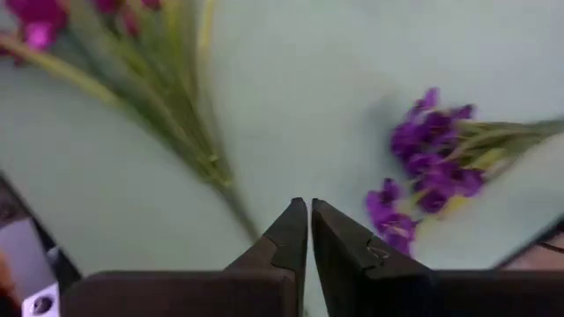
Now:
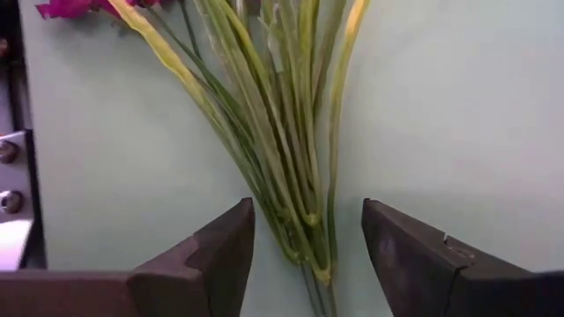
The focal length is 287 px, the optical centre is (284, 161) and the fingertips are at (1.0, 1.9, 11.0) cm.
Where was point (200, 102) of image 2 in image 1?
[119, 107]
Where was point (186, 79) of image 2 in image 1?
[104, 96]
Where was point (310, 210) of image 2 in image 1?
[209, 153]
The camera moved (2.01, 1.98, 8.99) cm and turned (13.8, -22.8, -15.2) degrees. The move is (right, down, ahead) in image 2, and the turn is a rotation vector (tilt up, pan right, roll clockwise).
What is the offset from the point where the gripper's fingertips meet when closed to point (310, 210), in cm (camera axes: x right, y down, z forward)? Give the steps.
In image 1: (209, 153)
Lens distortion: small
With the camera's turn undone = (209, 153) rotated by (-13.8, 22.8, 15.2) degrees = (319, 218)
Disparity in x = 319 - 310 = 9 px, too small to triangulate
Depth by eye ~ 11.3 cm
Right of the camera = (x - centre x) * depth / focal length = (310 - 284) * 11.3 / 287 = 1.0 cm
Down from the camera = (y - centre y) * depth / focal length = (210 - 161) * 11.3 / 287 = 1.9 cm
Offset = (right, down, depth) - fingertips = (1.0, 1.9, 11.3) - (1.0, 1.9, 11.0) = (0.0, 0.0, 0.3) cm
Between the fingers? yes
